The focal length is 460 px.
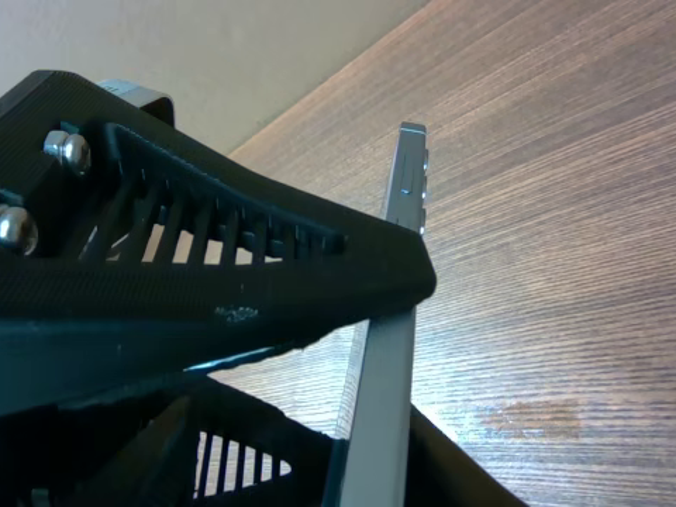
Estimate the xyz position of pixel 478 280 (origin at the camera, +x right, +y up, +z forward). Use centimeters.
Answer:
(8.2, -1.6, 28.0)

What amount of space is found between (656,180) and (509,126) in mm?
100

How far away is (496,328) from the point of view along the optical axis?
0.847ft

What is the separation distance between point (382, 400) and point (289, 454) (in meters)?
0.070

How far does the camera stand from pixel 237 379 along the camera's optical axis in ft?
1.332

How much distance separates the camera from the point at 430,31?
421mm

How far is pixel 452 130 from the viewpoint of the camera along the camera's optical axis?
1.140 feet

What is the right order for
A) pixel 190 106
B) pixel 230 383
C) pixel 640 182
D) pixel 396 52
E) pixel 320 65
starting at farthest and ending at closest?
pixel 190 106
pixel 320 65
pixel 396 52
pixel 230 383
pixel 640 182

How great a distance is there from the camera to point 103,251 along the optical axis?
0.071 m

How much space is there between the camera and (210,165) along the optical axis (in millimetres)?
79

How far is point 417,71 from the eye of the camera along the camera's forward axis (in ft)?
1.348

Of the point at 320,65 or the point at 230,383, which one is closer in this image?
the point at 230,383

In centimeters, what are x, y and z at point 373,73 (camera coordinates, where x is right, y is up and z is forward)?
(3.5, 17.9, 46.0)

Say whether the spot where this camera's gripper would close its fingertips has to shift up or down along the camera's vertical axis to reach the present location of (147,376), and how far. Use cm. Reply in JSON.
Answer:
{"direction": "up", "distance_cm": 1.9}

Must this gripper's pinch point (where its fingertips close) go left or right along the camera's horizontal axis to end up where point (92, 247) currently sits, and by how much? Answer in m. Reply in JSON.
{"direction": "left", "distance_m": 0.030}

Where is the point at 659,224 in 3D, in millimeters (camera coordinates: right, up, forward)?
(148, 13, 226)

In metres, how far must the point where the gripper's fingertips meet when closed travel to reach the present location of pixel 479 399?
0.179

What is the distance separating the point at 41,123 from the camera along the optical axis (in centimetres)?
6.7

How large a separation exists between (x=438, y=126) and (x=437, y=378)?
194 mm

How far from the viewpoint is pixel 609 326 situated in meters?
0.222

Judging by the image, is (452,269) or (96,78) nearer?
(452,269)

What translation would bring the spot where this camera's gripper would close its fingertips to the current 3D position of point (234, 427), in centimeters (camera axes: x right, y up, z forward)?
(-1.9, -1.4, 3.2)

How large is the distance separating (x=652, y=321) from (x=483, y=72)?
21.8cm

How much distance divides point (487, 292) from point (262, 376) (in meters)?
0.203

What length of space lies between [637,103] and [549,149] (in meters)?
0.046

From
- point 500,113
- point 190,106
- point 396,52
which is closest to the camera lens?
point 500,113
